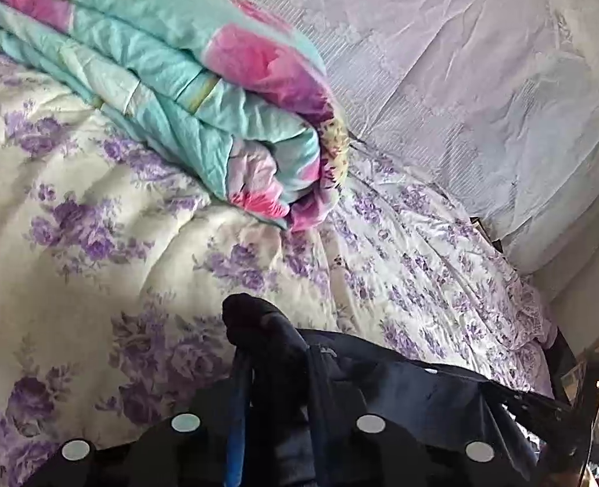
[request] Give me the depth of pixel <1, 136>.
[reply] 13.3 centimetres.
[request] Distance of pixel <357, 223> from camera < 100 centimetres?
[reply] Yes.
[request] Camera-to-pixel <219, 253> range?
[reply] 21.8 centimetres.
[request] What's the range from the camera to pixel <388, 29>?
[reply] 55.5 centimetres.
